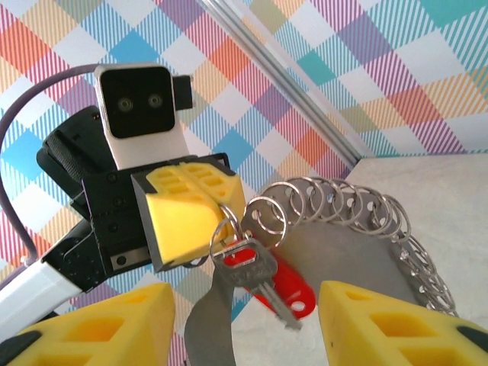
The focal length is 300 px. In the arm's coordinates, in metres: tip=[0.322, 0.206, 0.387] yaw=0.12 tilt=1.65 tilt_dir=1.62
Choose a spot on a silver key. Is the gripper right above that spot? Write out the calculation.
Silver key: at (253, 274)
Spot straight below the gripper: below the image
Gap right in the image ≈ -0.006 m
Gap up in the image ≈ 0.028 m
Image right, in the arm's axes = (cos(yaw), sin(yaw)) = (cos(0.12), sin(0.12)) = (0.993, 0.120)
Image up, in the arm's axes = (-sin(yaw), cos(yaw)) = (-0.120, 0.993)
Move = gap right × image right + gap up × image up = -0.006 × (0.993, 0.120) + 0.028 × (-0.120, 0.993) = (-0.009, 0.027) m
New position = tip + move = (0.322, 0.206) + (-0.009, 0.027) = (0.313, 0.233) m
Distance to move = √((-0.009)² + 0.027²) = 0.028 m
Lined up (within 0.02 m)? 0.028 ≥ 0.02, so no
